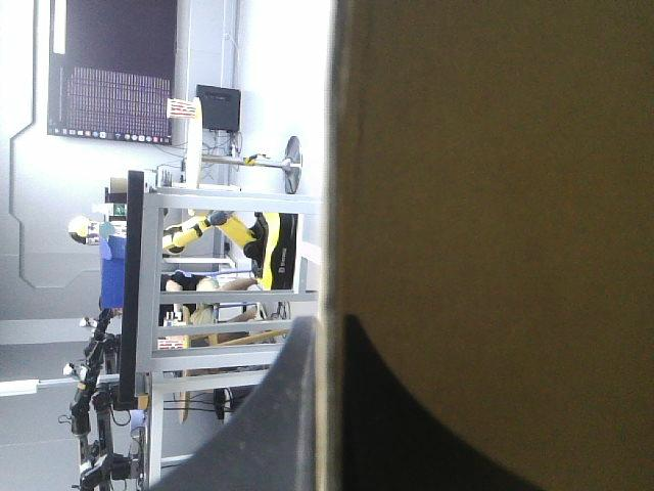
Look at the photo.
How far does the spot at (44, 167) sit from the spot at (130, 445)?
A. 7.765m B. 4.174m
B
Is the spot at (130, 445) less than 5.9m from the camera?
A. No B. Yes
B
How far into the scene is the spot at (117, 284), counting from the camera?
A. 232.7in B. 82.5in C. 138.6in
B
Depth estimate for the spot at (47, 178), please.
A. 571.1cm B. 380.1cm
A
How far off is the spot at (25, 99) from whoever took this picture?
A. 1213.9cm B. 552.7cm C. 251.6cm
B
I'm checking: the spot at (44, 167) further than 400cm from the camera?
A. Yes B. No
A
